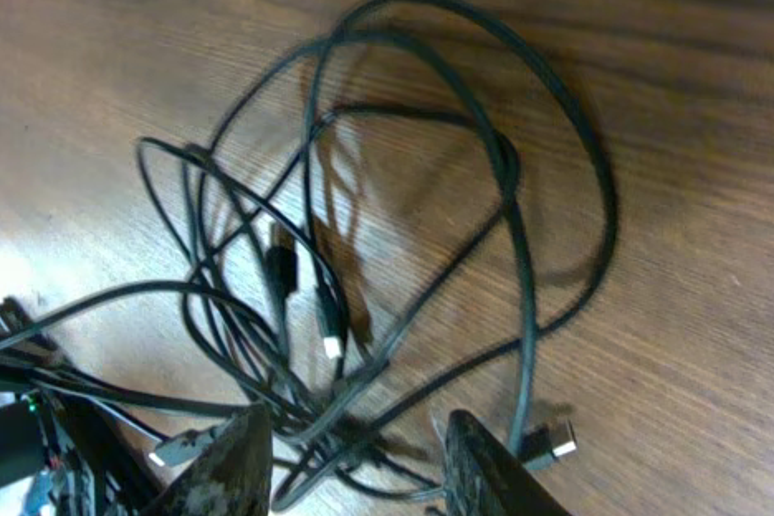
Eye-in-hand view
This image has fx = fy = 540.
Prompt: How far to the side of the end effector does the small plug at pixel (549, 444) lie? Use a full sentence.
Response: To line the gripper up with the small plug at pixel (549, 444), it needs to move 5.5 cm to the right.

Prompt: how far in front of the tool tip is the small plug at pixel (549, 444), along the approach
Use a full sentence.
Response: The along-axis distance from the fingertips to the small plug at pixel (549, 444) works out to 4.7 cm.

